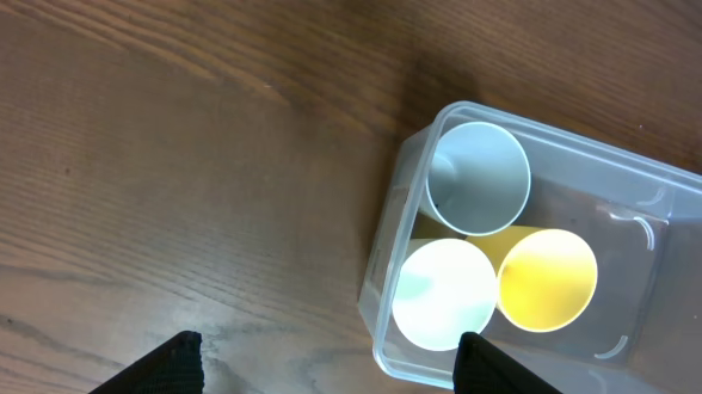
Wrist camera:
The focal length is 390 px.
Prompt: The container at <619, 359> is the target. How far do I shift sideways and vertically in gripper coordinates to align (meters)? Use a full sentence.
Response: The in-plane displacement from the gripper axis to the container at <619, 359> amounts to 0.303 metres to the right and 0.236 metres down.

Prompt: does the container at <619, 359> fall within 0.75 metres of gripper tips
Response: Yes.

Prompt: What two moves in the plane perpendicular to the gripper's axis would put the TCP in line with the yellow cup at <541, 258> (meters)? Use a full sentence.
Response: In gripper coordinates, pointing the fingers straight at the yellow cup at <541, 258> calls for a shift of 0.162 metres to the right and 0.084 metres down.

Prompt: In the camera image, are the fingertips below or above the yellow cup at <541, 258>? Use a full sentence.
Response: In the camera image, the fingertips are below the yellow cup at <541, 258>.

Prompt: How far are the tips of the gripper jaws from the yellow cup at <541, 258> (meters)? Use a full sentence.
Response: The straight-line distance between the gripper tips and the yellow cup at <541, 258> is 0.252 metres.

